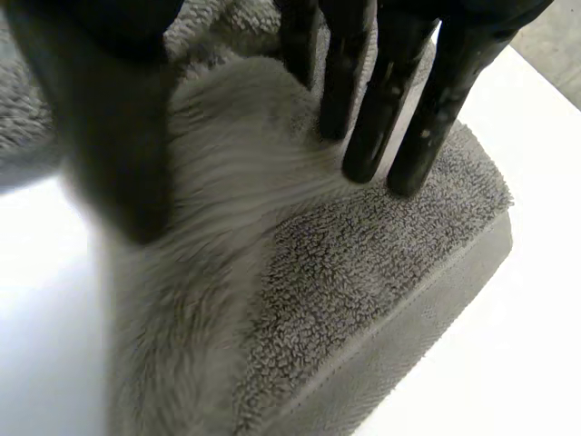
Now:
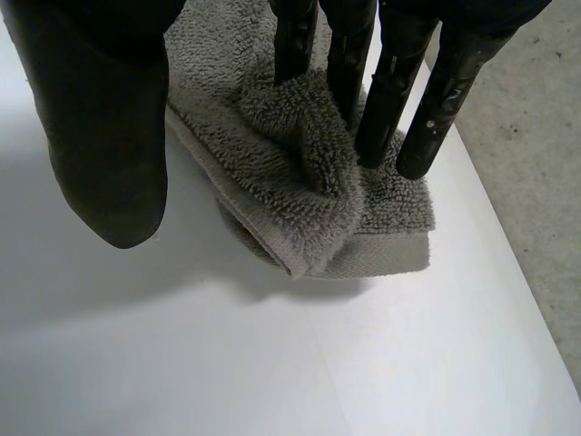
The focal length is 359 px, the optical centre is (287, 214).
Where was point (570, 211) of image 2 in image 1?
out of view
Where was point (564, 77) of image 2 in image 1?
out of view
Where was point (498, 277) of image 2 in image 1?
out of view
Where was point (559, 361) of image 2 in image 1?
out of view
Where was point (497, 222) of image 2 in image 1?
out of view
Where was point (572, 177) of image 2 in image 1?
out of view
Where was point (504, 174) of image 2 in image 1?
out of view
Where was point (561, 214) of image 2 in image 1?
out of view
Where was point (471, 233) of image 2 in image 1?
out of view
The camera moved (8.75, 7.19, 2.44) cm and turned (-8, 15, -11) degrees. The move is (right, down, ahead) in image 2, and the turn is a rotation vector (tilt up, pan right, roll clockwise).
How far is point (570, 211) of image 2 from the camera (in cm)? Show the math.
Same point in image 1: out of view, so can't triangulate
Depth by eye ≈ 53.9 cm
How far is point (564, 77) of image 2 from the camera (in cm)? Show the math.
Same point in image 1: out of view, so can't triangulate
Depth by eye ≈ 52.7 cm
